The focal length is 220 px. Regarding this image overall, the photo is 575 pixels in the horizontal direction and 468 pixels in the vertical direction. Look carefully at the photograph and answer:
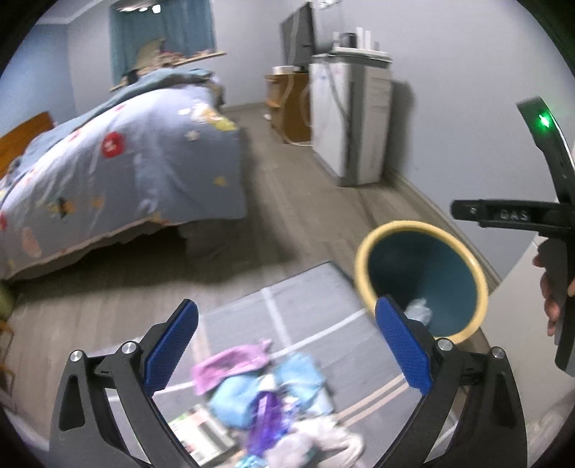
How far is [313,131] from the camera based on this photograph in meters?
1.137

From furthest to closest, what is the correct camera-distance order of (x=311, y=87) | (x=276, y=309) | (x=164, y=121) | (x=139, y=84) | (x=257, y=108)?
1. (x=257, y=108)
2. (x=311, y=87)
3. (x=139, y=84)
4. (x=164, y=121)
5. (x=276, y=309)

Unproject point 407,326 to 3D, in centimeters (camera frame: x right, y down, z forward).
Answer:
(5.1, 3.8, 7.9)

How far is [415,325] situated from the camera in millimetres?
79

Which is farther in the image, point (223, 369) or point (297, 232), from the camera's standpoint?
point (297, 232)

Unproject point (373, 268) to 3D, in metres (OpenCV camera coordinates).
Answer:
(0.173, 0.062, 0.421)

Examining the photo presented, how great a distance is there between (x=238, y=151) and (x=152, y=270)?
52.3 cm

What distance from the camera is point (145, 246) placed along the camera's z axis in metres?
0.780

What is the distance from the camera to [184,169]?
493 millimetres

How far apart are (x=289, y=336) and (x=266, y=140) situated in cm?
155.5

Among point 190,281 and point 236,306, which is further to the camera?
point 190,281

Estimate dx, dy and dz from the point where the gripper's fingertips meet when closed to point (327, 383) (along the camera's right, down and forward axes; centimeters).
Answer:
(5.2, 15.6, 11.1)

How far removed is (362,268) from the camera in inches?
13.03

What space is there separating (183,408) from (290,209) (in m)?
0.784

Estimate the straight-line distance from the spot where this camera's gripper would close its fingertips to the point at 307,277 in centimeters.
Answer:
24.1

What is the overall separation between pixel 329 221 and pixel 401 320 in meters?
0.765

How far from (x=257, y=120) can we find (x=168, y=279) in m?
1.970

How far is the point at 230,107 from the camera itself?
2575 mm

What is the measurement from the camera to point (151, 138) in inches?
17.44

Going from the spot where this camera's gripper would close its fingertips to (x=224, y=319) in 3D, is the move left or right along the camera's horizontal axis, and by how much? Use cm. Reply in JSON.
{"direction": "left", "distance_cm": 9.9}

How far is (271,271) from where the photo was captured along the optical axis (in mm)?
678

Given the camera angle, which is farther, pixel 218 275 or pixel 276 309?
pixel 218 275

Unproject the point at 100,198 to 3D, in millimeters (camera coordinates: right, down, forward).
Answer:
(-554, -115, 471)

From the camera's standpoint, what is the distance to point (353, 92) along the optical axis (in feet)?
2.308

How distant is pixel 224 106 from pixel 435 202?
284.6 cm

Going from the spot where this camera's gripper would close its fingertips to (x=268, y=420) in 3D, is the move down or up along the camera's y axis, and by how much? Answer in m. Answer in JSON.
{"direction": "down", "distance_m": 0.176}

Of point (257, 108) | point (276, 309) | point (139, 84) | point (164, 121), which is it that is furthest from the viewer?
point (257, 108)
